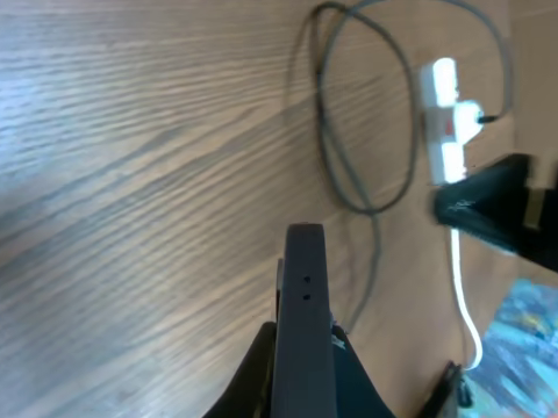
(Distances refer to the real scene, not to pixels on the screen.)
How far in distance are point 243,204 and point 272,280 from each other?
0.074 m

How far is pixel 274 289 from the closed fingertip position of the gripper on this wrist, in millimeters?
240

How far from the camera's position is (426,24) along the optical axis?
481 millimetres

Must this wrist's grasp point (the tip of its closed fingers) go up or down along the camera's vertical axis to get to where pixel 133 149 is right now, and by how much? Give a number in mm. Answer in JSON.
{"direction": "up", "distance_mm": 71}

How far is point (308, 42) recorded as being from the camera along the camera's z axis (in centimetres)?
33.6

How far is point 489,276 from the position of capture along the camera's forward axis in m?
0.746

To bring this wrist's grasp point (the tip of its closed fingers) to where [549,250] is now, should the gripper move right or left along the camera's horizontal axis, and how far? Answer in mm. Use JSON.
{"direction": "right", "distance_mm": 161}

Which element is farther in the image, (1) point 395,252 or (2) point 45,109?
(1) point 395,252

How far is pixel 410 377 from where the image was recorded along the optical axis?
0.528m

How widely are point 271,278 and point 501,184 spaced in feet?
0.635

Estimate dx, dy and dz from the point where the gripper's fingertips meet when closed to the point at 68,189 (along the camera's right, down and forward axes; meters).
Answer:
(-0.124, -0.045, 0.124)

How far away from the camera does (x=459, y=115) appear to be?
45.7 cm

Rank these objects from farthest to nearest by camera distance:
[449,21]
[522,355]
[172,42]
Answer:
[522,355]
[449,21]
[172,42]

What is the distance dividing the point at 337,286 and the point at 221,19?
26.8 centimetres

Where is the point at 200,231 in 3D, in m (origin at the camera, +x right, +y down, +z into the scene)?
(-0.056, 0.016, 0.277)

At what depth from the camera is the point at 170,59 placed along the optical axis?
0.253m

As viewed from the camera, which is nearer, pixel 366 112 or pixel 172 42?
pixel 172 42

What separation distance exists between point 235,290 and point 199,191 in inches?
3.37

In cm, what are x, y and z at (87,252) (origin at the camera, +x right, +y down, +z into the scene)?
(-11.1, 2.5, 22.8)

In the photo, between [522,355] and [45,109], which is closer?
[45,109]

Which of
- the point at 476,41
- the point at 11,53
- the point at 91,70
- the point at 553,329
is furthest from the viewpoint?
the point at 553,329

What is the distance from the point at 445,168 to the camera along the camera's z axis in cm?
50.4

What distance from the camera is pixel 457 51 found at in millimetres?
551

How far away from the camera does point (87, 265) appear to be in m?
0.229

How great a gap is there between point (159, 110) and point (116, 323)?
13.7cm

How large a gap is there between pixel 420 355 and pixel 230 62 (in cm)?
48.5

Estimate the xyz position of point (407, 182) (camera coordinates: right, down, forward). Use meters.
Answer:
(0.166, -0.034, 0.475)
